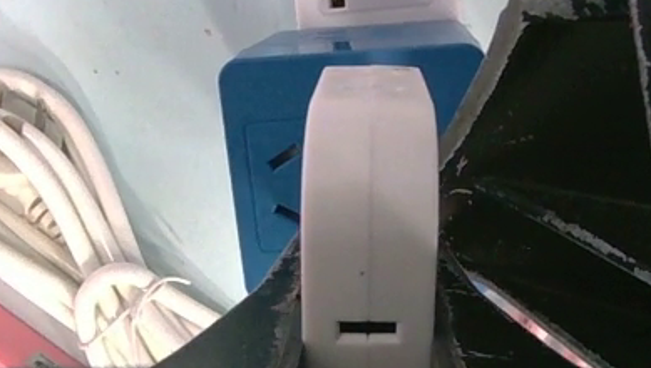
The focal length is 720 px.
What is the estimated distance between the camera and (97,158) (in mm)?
258

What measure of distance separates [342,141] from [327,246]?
0.045ft

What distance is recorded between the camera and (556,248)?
0.12 m

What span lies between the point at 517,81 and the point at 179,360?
0.06 m

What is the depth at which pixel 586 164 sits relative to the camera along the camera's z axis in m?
0.11

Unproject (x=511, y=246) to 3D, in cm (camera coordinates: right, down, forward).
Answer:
(3.4, 1.1, 12.9)

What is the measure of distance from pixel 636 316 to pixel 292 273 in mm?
56

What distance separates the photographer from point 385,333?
96 mm

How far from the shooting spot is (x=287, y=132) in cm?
16.0

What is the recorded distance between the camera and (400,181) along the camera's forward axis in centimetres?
9.1

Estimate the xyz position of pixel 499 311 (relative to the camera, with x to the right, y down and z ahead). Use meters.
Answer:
(0.024, 0.017, 0.098)

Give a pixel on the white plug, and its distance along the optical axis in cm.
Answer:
(370,161), 9.2 cm

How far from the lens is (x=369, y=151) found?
92mm

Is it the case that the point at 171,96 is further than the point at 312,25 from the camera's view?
Yes

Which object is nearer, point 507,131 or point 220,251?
point 507,131

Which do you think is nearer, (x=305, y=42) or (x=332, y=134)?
(x=332, y=134)

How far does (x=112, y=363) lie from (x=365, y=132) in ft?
0.65

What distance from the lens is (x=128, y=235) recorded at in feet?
0.85
